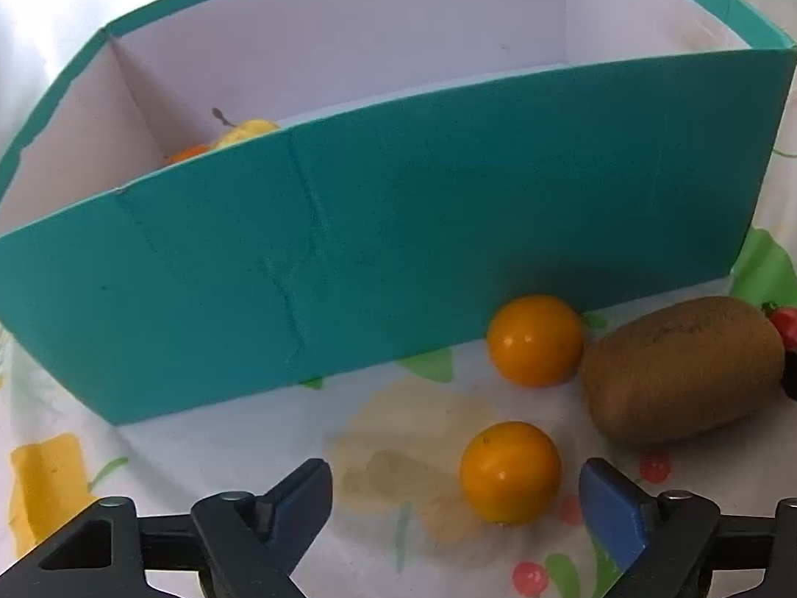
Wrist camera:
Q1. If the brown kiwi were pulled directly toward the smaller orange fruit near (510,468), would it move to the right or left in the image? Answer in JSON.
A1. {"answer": "left"}

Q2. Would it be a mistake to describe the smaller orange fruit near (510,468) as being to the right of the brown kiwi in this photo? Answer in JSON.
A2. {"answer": "yes"}

